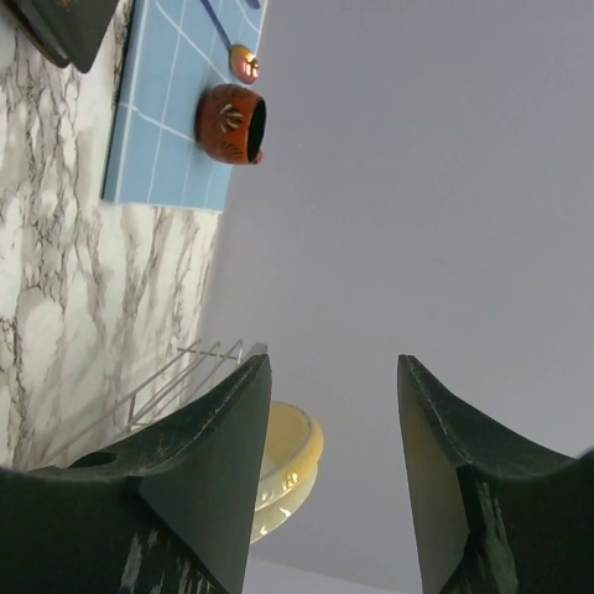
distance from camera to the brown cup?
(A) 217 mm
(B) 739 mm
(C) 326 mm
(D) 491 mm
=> (D)
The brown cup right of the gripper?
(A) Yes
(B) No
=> (B)
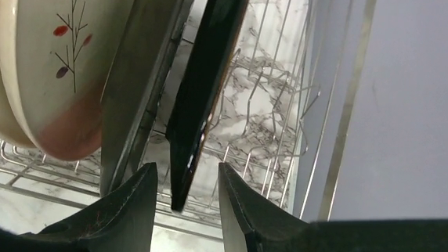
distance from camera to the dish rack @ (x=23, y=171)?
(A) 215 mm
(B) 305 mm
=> (B)
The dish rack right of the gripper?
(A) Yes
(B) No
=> (B)
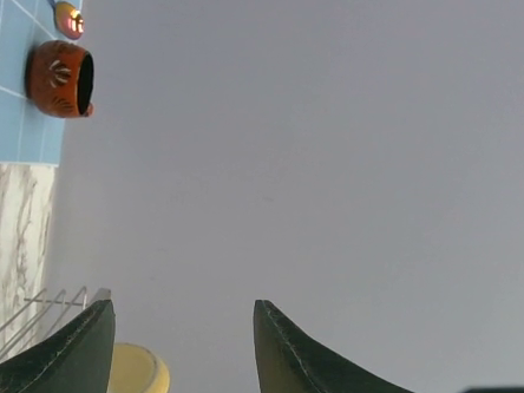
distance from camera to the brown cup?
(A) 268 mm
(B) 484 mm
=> (B)
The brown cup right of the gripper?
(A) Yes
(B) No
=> (B)
